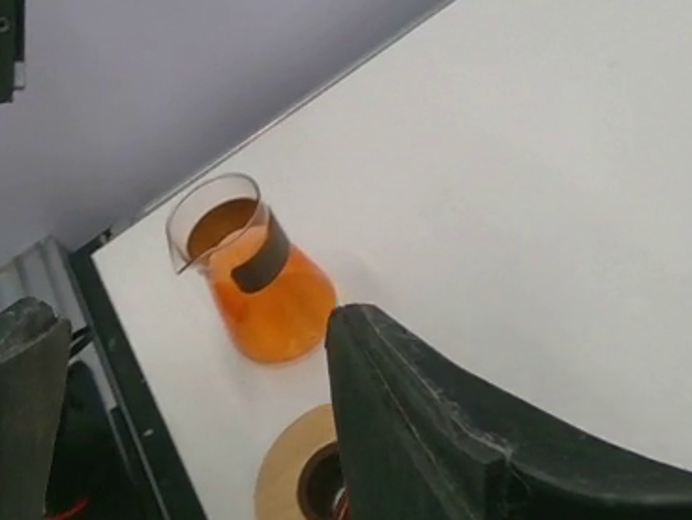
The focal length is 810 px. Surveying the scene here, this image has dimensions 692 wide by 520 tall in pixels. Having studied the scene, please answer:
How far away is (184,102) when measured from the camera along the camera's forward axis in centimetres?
79.4

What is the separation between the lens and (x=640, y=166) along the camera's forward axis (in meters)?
0.611

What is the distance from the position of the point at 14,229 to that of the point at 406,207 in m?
0.402

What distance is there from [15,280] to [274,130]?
304 mm

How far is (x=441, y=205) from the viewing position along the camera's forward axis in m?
0.653

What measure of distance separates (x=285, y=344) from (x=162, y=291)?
16.3cm

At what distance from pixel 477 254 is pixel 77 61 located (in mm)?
398

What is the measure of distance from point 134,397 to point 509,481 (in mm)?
604

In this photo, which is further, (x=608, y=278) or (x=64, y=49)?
(x=64, y=49)

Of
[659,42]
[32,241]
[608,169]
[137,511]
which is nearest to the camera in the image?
[137,511]

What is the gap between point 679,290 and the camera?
542 mm

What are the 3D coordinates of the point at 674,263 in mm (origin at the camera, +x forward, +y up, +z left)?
(555, -1, -205)

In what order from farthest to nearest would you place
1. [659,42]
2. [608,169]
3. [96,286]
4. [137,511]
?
[96,286] → [659,42] → [608,169] → [137,511]

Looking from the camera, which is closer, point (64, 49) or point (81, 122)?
point (64, 49)

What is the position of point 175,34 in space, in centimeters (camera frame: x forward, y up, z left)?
(74.9, 21.5, 16.3)

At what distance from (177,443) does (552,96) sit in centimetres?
40.5

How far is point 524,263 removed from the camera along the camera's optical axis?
593 millimetres

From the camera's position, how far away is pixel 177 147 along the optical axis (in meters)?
0.819

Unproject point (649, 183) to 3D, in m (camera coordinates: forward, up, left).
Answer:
(0.600, 0.054, -0.207)

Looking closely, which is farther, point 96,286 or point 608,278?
point 96,286

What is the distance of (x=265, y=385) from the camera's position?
60.3 cm

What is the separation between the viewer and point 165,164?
0.822 m

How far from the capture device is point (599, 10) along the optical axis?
0.728 metres
